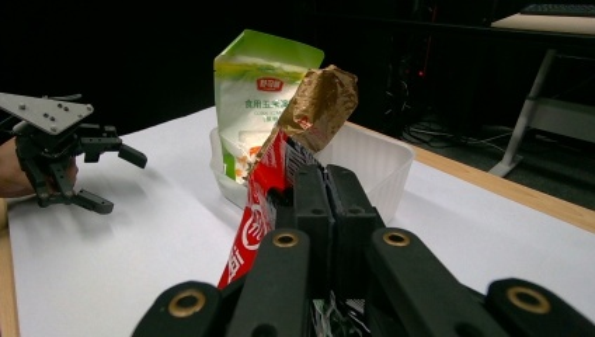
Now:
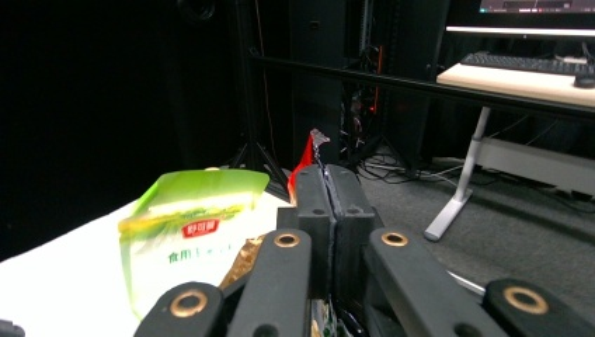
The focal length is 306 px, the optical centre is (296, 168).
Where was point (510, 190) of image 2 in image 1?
[566, 159]
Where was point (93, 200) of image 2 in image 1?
hidden
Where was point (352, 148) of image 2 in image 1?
[398, 110]
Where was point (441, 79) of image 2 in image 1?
[498, 24]
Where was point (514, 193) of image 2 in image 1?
[571, 162]
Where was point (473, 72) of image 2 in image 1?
[535, 18]
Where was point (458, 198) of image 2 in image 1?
[505, 162]
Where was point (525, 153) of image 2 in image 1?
[587, 114]
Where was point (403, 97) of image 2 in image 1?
[454, 59]
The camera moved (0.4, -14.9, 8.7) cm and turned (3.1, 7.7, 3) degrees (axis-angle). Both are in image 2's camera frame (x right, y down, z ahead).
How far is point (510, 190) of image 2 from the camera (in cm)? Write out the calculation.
Match in image 1: (566, 159)
Lens distortion: small
Without the rotation = (566, 159) rotated by (-3.1, -7.7, -3) degrees = (500, 164)
Shift in y = 164 - 190 = -26 px
Pixels from centre = 164 - 168 = -4 px
Depth = (focal length · move down - pixels from centre · move ahead) / shift = (306 · (-14.9) - (-4) · 8.7) / (-26) = (-4559.4 - (-34.8)) / (-26) = -4524.6 / (-26) = 174.0 cm
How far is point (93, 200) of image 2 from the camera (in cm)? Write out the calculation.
Match in image 1: hidden, so can't triangulate
Depth ≈ 112.4 cm
